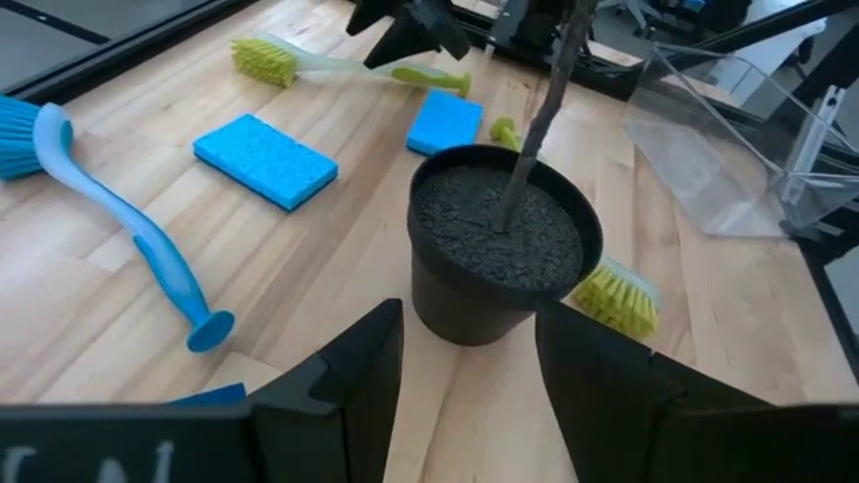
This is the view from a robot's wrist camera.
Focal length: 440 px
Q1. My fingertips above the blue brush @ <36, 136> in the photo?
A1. No.

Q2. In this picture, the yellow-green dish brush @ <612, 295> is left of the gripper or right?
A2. The side of the gripper that the yellow-green dish brush @ <612, 295> is on is the right.

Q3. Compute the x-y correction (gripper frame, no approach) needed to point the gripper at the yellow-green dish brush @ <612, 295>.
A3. The sideways and vertical offset from the gripper's axis to the yellow-green dish brush @ <612, 295> is 126 mm right and 93 mm down.

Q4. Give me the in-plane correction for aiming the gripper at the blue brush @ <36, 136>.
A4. The gripper is lined up with the blue brush @ <36, 136> once it moves 294 mm left and 24 mm up.

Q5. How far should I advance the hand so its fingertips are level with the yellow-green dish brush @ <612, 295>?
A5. Projected onto the approach axis, the distance from the fingertips to the yellow-green dish brush @ <612, 295> comes to 201 mm.

